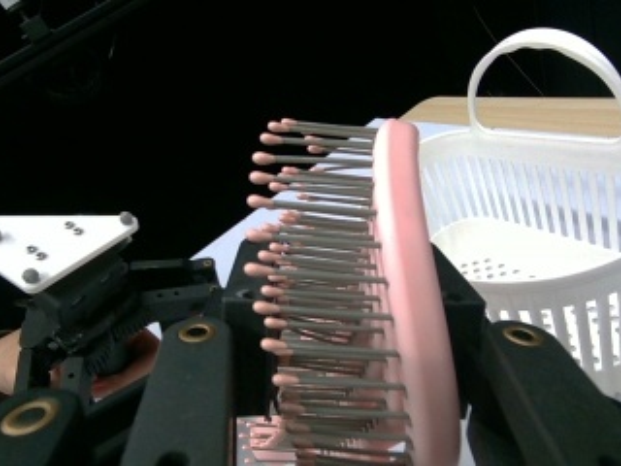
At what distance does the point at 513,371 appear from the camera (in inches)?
2.47

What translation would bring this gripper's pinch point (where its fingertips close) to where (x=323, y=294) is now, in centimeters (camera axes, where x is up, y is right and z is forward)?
(-0.5, -0.2, -3.4)

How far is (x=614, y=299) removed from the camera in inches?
7.02

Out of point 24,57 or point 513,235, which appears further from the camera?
point 24,57

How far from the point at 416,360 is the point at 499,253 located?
0.263 m

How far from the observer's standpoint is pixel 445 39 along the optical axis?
1.265 m

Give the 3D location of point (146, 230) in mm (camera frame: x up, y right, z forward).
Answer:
(7, -410, 1036)

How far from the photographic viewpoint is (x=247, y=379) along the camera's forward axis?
0.259 feet

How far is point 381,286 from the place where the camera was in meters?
0.077

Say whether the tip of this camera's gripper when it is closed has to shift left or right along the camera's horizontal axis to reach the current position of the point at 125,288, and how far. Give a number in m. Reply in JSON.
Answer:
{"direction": "left", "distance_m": 0.113}

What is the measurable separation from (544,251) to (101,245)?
266 mm

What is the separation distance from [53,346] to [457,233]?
0.893ft

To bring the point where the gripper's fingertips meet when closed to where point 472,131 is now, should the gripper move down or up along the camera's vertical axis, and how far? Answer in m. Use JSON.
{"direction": "up", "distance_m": 0.069}

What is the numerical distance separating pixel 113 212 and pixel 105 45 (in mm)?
369

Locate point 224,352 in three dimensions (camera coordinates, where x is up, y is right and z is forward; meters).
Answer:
(-0.019, -0.014, 0.065)

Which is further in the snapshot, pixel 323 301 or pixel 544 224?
pixel 544 224

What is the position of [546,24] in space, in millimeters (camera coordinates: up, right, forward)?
(544, 613, 1119)

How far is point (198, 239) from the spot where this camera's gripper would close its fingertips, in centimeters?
103.7

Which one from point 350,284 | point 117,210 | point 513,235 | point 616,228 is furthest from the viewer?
point 117,210

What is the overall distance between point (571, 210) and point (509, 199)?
1.52 inches

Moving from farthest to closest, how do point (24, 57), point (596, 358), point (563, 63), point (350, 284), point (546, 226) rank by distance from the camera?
point (563, 63) → point (24, 57) → point (546, 226) → point (596, 358) → point (350, 284)

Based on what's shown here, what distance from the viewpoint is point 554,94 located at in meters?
1.222

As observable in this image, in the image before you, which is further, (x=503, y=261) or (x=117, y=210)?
(x=117, y=210)

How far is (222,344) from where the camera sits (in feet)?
0.222

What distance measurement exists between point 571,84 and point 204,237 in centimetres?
108.3

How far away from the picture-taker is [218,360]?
6.4 centimetres

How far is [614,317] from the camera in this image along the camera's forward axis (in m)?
0.181
